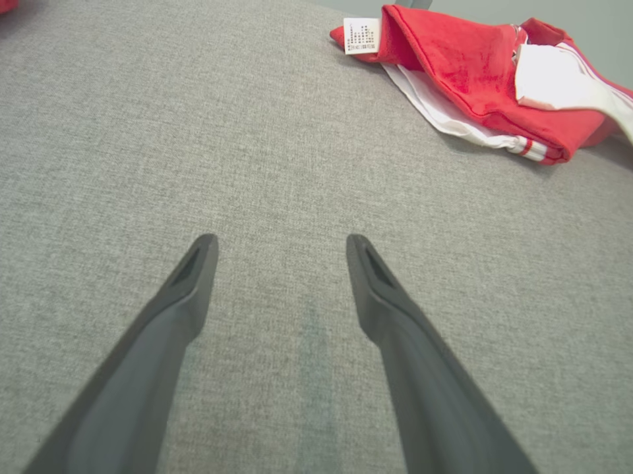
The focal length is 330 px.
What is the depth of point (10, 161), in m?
0.134
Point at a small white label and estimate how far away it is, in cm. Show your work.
Location: (361, 28)
Opposite edges: (344, 36), (380, 36)
Size in the image = 380 - 344 = 36 px
Actual size: about 2.4 cm
Distance from the camera = focal length * actual size / size in the image = 330 * 2.4 / 36 = 22.0 cm
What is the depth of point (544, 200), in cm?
18.7
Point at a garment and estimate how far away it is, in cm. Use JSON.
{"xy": [446, 54], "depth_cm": 21.0}
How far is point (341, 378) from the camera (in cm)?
11.6
